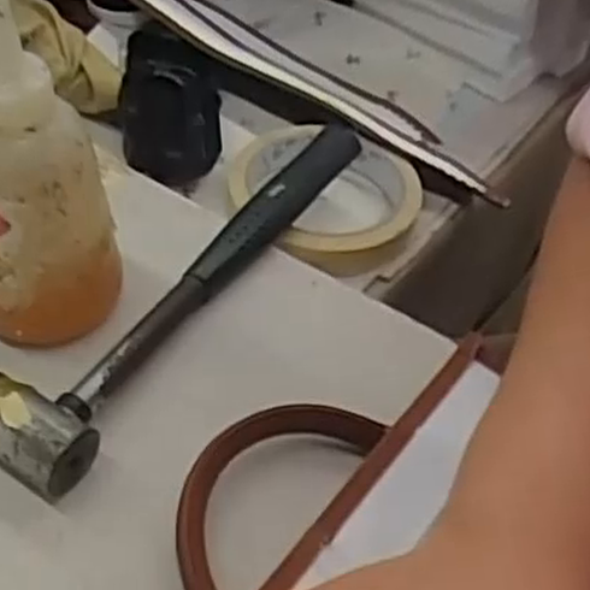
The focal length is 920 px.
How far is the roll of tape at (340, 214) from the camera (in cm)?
47.4
